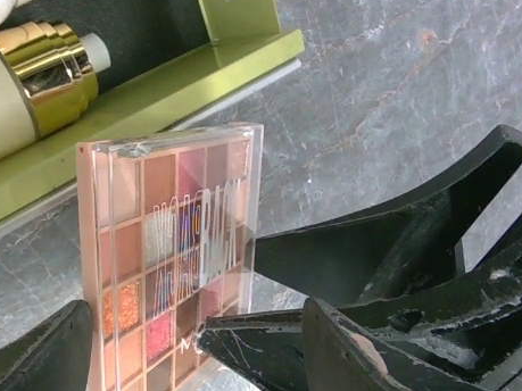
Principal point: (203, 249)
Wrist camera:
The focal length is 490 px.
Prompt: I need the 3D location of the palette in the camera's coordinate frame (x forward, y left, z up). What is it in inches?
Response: [6.4, 0.5, 0.8]

